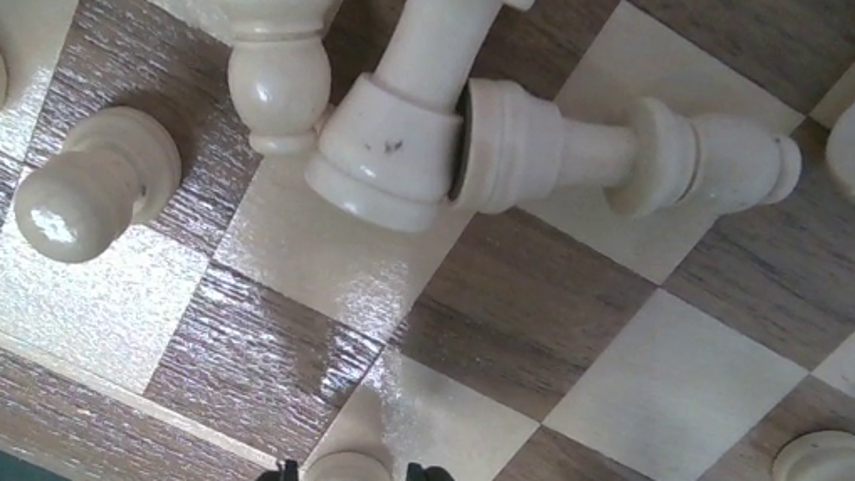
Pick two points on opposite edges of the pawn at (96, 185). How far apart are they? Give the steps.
Physical size ≈ 1.2 cm
Edges: (61, 150), (133, 222)
Size in pixels = sqrt((133 - 61)^2 + (222 - 150)^2) = 102 px
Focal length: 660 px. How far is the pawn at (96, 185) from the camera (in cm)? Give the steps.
Distance from the camera = focal length * physical size / size in pixels = 660 * 1.2 / 102 = 7.8 cm
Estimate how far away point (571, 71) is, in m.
0.086
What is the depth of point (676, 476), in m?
0.114
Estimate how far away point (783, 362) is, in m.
0.103
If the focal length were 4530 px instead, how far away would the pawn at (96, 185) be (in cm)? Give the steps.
Distance from the camera = focal length * physical size / size in pixels = 4530 * 1.2 / 102 = 53.3 cm
